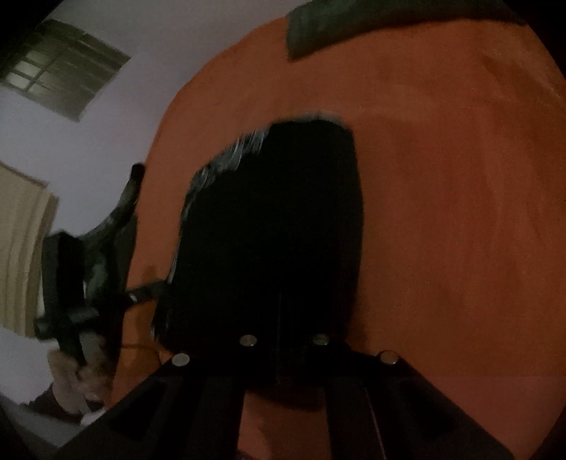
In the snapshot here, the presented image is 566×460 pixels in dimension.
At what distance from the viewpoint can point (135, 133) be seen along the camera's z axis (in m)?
0.829

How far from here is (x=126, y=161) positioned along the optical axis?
0.829m

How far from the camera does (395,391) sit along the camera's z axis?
0.052m

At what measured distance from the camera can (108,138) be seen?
0.726 meters

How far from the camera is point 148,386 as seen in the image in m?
0.052

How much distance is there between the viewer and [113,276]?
0.505 meters

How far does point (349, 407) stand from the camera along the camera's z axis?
0.162 ft

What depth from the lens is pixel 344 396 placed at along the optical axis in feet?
0.179
